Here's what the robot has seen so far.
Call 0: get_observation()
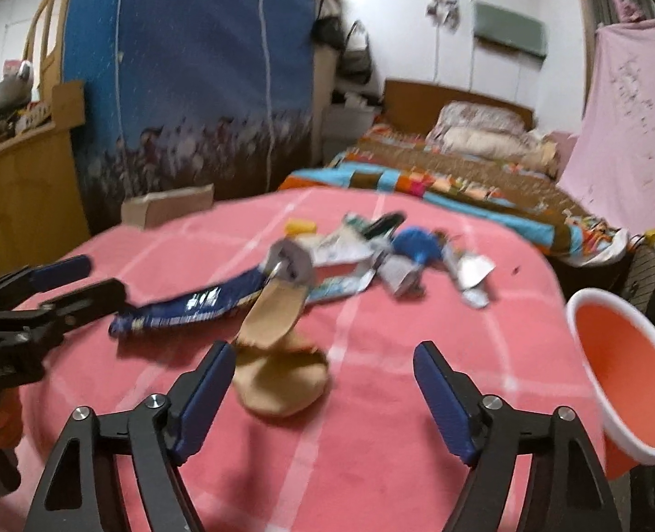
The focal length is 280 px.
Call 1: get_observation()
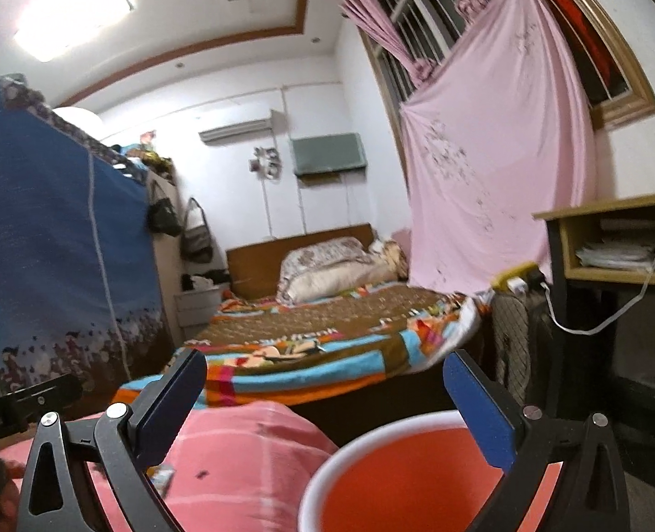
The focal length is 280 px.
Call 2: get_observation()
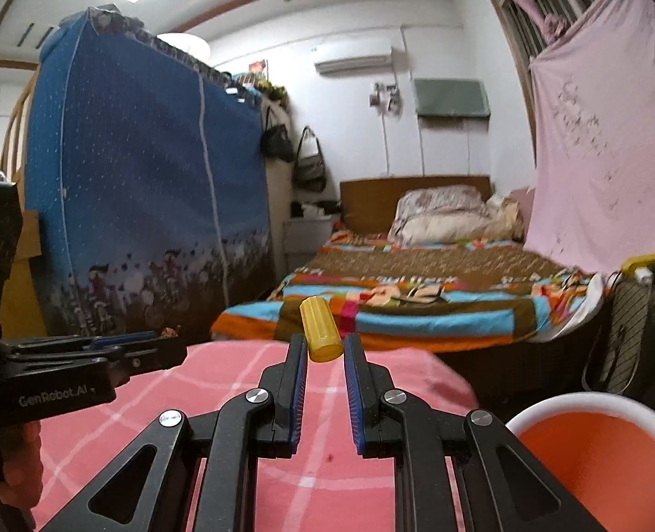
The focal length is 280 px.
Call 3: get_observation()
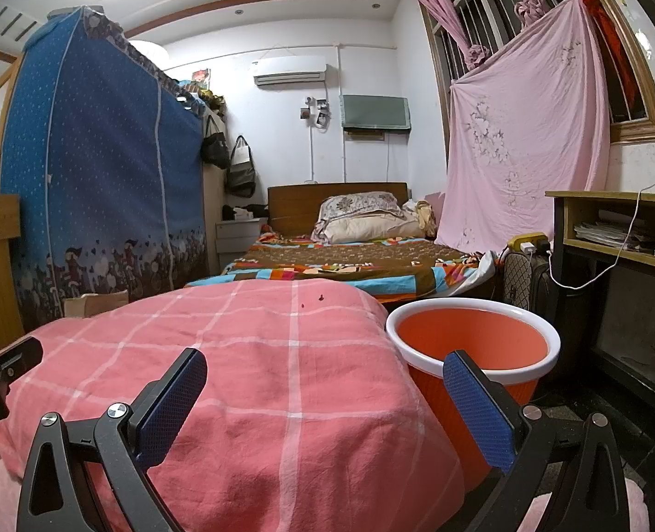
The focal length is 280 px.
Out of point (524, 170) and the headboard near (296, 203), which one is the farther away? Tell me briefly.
The headboard near (296, 203), I'd say.
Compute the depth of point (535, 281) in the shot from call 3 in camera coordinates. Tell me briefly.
Roughly 73.0 cm.
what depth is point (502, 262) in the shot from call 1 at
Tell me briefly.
Around 109.2 cm.
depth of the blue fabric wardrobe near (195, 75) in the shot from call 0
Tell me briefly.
Looks like 73.8 cm.
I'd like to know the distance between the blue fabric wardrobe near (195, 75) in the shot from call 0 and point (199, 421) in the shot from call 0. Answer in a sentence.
It's about 105.3 cm.
